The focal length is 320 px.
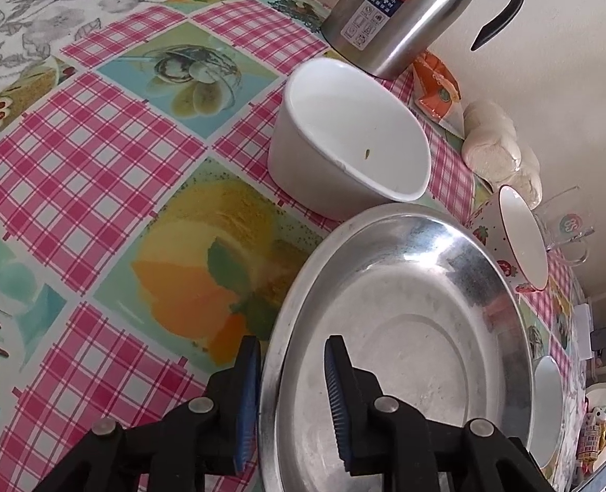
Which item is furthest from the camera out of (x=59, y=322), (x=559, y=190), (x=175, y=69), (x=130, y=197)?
(x=559, y=190)

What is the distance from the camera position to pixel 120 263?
14.8 centimetres

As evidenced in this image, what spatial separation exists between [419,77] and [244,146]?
29.7cm

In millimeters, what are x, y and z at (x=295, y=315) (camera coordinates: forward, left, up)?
(118, 3, -26)

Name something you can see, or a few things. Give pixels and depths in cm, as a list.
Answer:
- stainless steel plate (421, 323): 19.3 cm
- checked-cloth table (83, 167): 15.4 cm
- small white bowl (359, 141): 25.4 cm

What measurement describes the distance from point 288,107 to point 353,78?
3.54 inches

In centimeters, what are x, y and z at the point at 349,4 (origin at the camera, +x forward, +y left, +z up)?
(29.7, -5.9, 28.9)

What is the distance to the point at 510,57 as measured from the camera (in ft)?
1.198

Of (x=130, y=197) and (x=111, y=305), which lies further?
(x=130, y=197)

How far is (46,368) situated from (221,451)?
11.4cm

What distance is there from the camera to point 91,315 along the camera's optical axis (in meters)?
0.130

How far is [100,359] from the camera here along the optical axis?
0.408ft

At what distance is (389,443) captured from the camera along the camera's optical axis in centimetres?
6.4

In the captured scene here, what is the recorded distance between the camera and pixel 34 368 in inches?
4.08

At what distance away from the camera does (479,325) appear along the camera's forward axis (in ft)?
0.704

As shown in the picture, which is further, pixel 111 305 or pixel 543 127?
pixel 543 127

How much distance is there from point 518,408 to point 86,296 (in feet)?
1.005

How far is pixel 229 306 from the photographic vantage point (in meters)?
0.169
